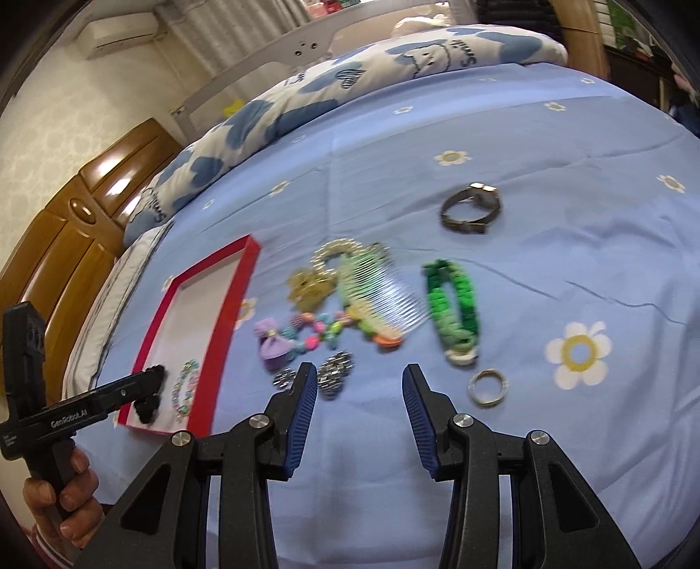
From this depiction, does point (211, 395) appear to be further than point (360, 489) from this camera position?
Yes

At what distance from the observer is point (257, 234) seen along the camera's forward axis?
406 millimetres

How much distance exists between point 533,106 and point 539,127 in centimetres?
12.3

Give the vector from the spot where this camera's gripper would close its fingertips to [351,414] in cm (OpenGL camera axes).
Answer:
(-0.4, -4.0, -4.2)

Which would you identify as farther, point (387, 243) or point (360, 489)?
point (387, 243)

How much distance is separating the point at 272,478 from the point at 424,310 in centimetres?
16.0

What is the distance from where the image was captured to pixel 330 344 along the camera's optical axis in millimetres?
217

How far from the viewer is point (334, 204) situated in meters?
0.352

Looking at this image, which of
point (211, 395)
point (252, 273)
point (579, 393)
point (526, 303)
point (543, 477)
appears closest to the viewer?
point (543, 477)

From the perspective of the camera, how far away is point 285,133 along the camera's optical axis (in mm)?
758

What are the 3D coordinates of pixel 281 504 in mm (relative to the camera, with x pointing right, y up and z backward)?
(-51, -140, -141)

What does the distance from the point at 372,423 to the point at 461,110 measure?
1.827 feet

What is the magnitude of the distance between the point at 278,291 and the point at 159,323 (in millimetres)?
266

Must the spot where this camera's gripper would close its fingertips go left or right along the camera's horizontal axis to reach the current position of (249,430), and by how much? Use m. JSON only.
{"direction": "left", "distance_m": 0.034}

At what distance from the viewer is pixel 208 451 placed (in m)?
0.065

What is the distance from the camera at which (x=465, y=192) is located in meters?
0.253

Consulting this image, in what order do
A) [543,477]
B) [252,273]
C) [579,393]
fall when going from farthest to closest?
[252,273] → [579,393] → [543,477]

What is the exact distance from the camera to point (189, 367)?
0.276 m

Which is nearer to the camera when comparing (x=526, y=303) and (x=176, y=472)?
(x=176, y=472)

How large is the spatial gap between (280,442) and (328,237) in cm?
26.9

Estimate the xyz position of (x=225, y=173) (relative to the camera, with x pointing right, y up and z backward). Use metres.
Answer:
(-0.474, 0.460, -0.816)

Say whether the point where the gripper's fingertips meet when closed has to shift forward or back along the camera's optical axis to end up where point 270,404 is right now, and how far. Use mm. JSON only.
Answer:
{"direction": "back", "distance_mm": 42}

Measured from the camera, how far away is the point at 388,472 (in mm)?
136

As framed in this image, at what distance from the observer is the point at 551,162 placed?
23.5 centimetres

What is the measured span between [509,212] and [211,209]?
692 mm

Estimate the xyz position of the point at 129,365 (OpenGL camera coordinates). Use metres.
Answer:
(-0.432, -0.123, -0.367)

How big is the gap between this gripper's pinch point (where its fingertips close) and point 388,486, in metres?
0.074
